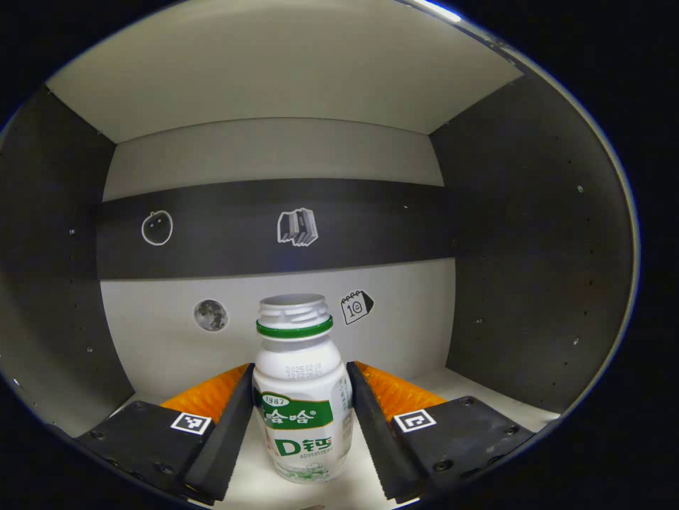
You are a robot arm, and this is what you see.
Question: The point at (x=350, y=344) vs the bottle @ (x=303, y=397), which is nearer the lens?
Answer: Going with the bottle @ (x=303, y=397).

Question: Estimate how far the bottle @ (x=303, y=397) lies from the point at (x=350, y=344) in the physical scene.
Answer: Looks like 17.8 cm.

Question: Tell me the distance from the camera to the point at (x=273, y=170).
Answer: That's 23.4 cm.

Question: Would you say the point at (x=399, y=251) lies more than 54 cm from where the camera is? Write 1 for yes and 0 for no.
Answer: 0

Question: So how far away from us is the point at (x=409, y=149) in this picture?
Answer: 28.7 cm or so.

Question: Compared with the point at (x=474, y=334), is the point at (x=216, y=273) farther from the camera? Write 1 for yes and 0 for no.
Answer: 0

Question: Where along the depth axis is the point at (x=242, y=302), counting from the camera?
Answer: Maybe 22.2 cm.

